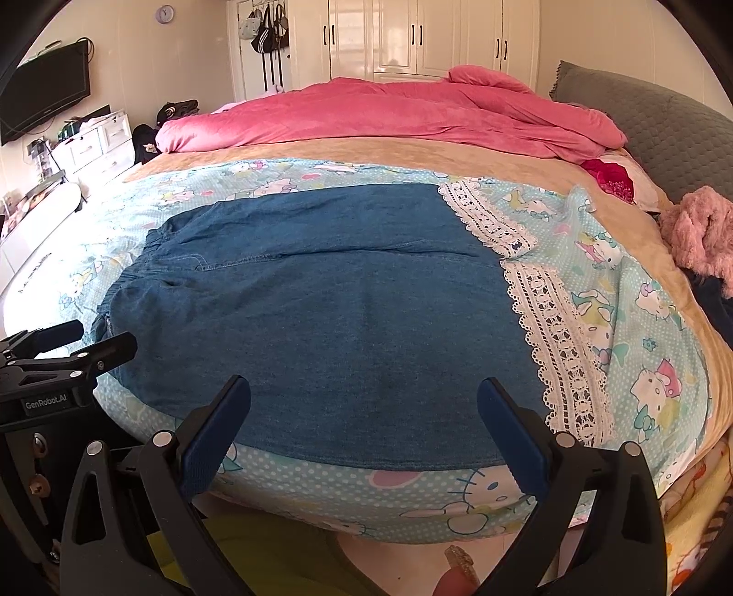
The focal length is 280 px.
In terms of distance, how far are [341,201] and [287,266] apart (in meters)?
0.15

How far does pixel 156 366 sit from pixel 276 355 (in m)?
0.12

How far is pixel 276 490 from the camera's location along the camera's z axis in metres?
0.16

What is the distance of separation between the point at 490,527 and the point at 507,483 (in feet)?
0.17

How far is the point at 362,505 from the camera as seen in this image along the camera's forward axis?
0.16m

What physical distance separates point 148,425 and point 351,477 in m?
0.19

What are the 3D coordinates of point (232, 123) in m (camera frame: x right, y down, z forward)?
(-0.430, -0.583, 0.708)

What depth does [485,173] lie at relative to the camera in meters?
0.53

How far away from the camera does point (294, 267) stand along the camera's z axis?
0.27 meters

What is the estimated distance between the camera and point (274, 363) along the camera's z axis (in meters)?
0.20

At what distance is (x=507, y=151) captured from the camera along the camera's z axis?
28.06 inches

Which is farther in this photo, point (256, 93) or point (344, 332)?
point (256, 93)

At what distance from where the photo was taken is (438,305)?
23.5 centimetres

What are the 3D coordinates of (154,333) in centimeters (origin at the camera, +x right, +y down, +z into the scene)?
(-19.7, 3.0, 21.1)

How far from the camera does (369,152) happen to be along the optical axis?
593mm

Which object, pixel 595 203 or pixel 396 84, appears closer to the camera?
pixel 595 203

